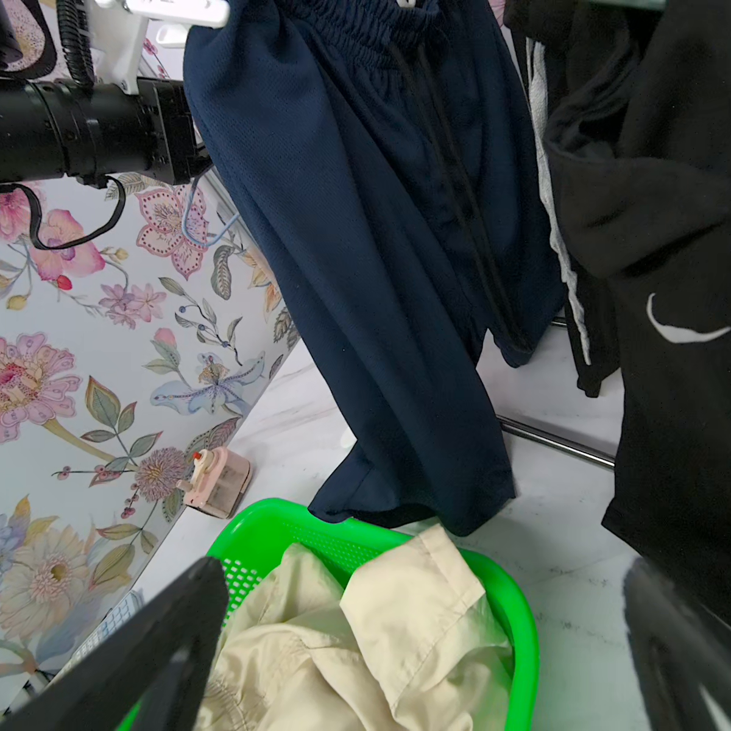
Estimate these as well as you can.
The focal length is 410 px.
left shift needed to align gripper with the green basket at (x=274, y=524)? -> Yes.
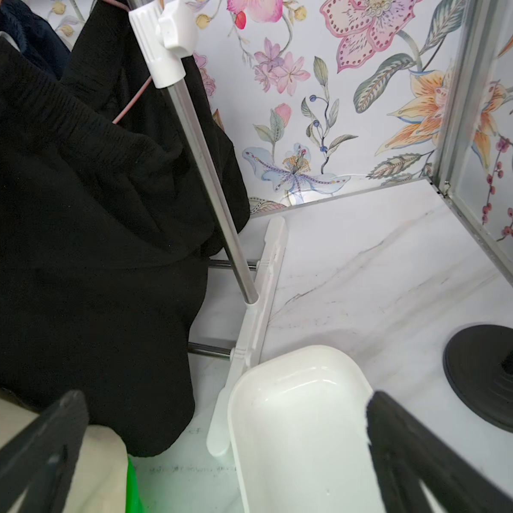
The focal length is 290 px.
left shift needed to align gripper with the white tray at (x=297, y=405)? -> No.
